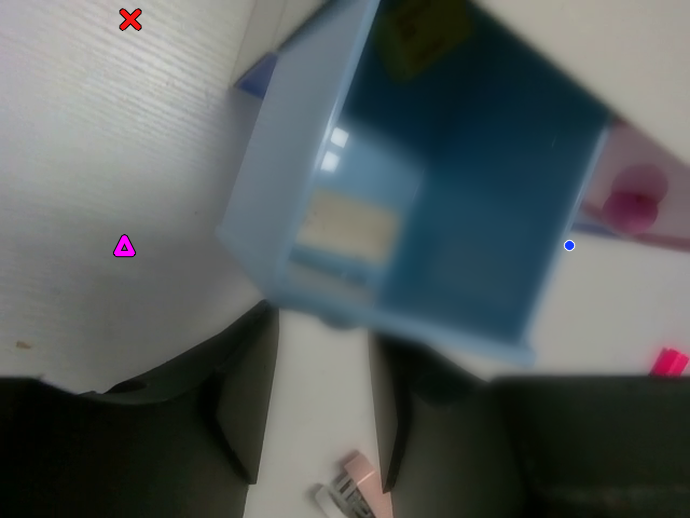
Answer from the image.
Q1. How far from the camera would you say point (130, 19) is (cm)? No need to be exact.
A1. It's 19 cm away.

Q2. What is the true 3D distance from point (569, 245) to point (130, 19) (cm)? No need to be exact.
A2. Best guess: 33 cm.

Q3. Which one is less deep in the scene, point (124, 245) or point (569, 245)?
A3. Point (124, 245) is closest.

